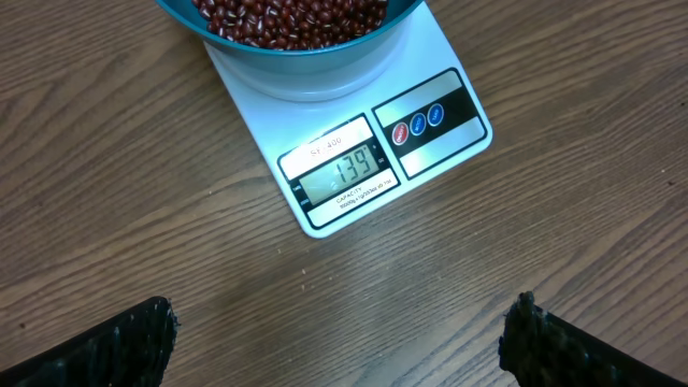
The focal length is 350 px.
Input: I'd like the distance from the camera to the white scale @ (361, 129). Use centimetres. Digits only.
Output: 23.7
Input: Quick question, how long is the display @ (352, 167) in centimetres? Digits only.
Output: 5.2
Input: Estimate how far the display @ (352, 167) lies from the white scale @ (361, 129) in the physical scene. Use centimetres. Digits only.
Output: 2.6
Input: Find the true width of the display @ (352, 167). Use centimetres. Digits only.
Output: 2.0
